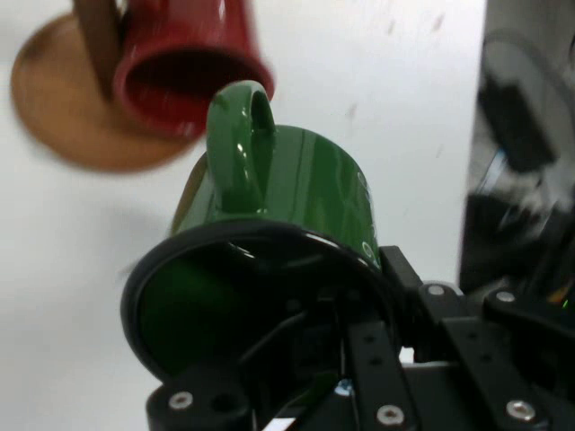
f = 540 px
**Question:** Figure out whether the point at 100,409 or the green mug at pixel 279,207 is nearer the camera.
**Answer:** green mug at pixel 279,207

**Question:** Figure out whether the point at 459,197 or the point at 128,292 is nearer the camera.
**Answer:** point at 128,292

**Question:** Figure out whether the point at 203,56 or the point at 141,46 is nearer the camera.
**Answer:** point at 141,46

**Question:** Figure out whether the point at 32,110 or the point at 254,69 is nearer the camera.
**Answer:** point at 254,69

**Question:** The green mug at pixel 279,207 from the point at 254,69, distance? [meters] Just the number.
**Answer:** 0.185

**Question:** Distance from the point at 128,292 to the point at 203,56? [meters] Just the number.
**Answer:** 0.244

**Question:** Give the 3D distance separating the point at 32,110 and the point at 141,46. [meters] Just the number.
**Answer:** 0.133

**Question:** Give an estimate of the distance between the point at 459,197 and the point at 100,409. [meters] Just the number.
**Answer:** 0.299

